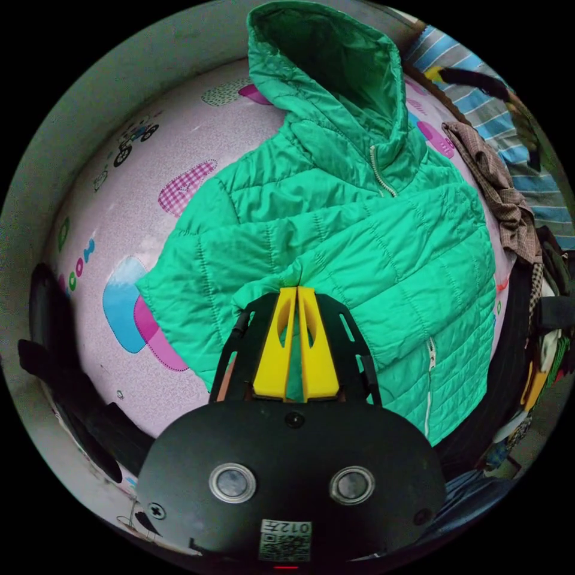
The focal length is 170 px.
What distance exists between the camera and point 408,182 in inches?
6.65

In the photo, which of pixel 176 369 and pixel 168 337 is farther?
pixel 176 369

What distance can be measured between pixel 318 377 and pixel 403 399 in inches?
8.27

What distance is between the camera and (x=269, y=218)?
150mm

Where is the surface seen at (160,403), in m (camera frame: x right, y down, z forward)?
(-0.205, 0.173, 0.179)

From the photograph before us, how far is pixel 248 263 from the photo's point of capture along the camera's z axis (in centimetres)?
13.9

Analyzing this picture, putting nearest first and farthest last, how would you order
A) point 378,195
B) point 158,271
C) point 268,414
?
point 268,414 < point 158,271 < point 378,195

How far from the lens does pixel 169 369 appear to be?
180 mm

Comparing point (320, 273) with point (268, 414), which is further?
point (320, 273)

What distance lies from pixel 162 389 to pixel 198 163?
0.329 metres

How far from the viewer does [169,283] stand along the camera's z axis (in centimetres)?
12.6

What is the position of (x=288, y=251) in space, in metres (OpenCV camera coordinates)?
(-0.002, -0.037, 0.147)

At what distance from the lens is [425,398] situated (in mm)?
189

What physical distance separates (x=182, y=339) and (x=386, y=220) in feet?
0.760

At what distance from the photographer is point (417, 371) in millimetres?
174

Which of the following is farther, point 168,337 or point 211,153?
point 211,153

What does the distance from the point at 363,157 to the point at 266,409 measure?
0.250 m

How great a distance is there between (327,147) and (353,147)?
4.1 centimetres

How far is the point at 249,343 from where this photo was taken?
80mm

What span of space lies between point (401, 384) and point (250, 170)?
31.0cm

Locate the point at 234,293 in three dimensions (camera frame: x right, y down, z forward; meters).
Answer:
(-0.047, 0.000, 0.137)

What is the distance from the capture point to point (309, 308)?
0.346 feet

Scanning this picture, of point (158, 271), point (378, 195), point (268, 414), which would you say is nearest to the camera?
point (268, 414)
